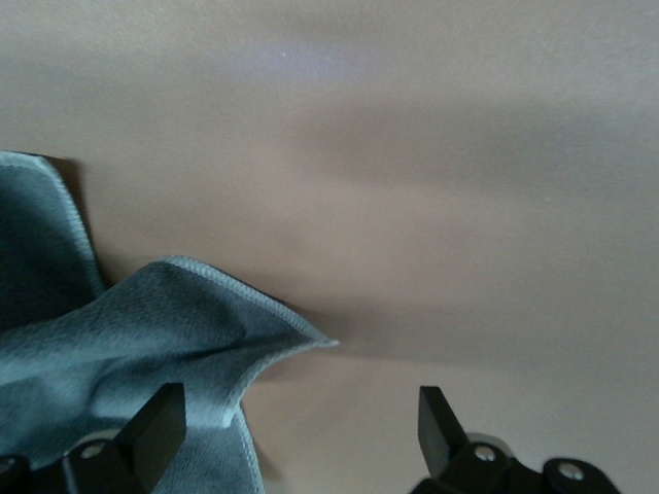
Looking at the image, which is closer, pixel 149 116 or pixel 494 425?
pixel 149 116

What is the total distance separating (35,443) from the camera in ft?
0.610

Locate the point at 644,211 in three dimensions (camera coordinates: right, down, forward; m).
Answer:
(0.138, -0.016, 0.174)

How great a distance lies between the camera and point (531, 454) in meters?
0.237

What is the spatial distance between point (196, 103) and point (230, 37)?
30 millimetres

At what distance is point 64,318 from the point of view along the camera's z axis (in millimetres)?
162

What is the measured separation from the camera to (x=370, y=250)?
188 mm

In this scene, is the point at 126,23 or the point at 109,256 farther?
the point at 109,256

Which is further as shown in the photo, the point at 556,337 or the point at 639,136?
the point at 556,337

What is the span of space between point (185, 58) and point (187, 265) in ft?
0.302

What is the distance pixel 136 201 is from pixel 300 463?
185 millimetres

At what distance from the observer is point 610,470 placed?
240mm

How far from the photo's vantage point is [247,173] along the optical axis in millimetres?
176

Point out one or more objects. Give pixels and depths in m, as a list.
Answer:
- towel (134, 341): 0.172 m

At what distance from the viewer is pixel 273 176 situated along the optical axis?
176 mm

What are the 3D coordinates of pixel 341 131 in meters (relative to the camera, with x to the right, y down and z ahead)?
(0.004, -0.049, 0.167)

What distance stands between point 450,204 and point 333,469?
0.604 feet

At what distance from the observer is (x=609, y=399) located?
218 millimetres
